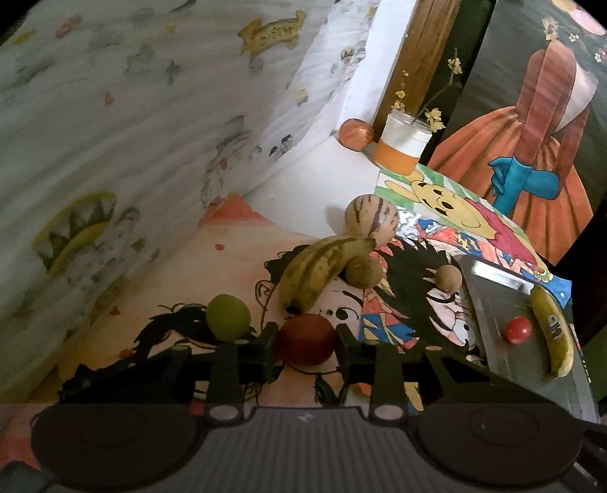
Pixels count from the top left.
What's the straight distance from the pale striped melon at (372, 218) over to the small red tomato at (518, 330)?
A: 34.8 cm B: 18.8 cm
B
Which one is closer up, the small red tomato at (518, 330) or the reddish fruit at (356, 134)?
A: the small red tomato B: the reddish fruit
A
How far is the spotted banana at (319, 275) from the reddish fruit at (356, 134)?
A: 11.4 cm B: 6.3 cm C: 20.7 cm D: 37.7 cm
D
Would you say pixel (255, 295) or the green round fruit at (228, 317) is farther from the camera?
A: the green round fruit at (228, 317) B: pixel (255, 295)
B
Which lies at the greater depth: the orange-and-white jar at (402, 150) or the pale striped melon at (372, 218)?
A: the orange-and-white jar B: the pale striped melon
A
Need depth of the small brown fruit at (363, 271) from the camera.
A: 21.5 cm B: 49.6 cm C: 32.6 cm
A
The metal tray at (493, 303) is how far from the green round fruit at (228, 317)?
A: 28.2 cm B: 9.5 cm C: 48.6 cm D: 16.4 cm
A
